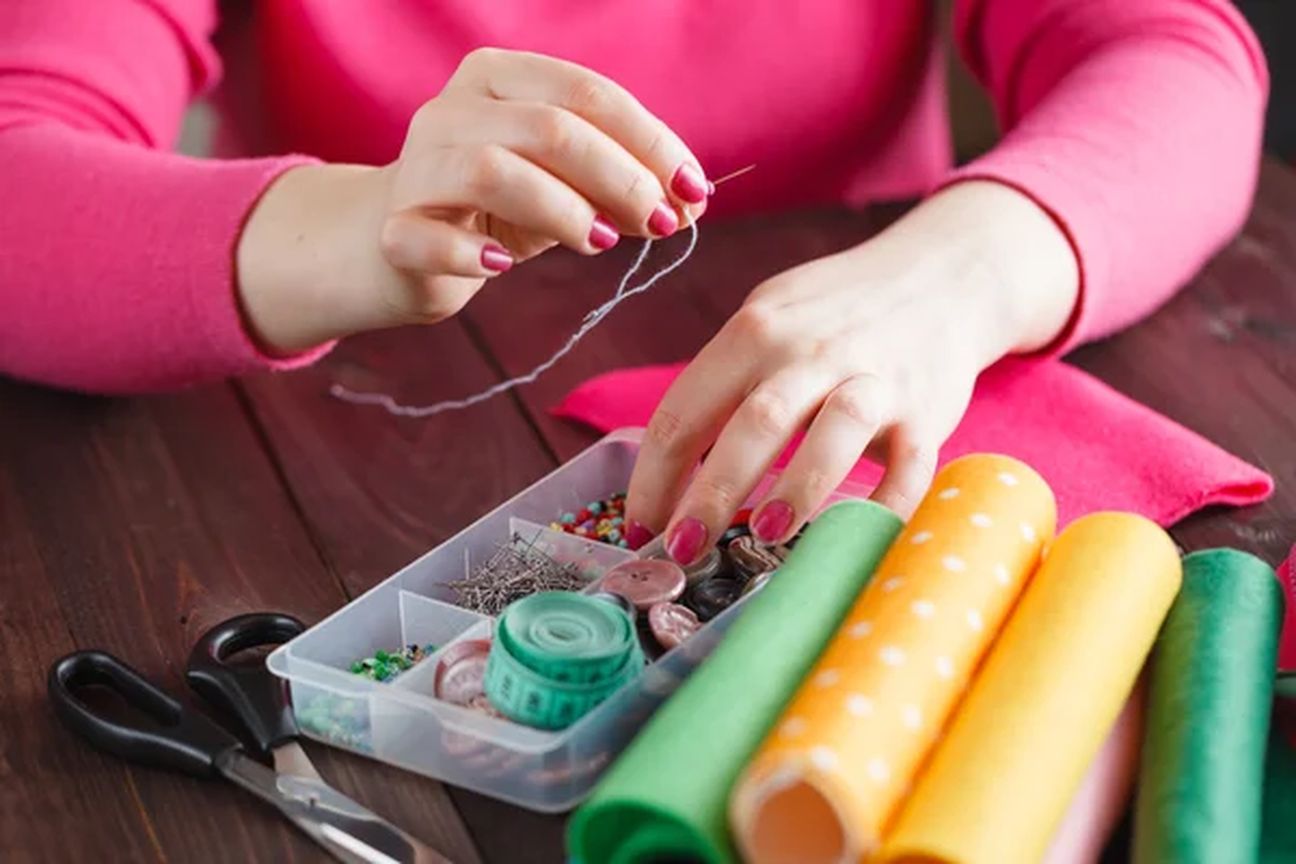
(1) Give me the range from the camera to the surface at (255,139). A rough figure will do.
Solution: ~100 cm
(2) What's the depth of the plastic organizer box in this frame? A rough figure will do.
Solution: ~67 cm
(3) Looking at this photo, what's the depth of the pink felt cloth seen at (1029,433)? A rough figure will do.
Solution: ~80 cm
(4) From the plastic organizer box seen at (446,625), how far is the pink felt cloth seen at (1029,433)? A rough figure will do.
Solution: ~24 cm
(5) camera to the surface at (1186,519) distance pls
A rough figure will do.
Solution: ~76 cm
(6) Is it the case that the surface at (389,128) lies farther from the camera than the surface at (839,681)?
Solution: yes
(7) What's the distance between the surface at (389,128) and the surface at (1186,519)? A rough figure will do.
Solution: ~38 cm
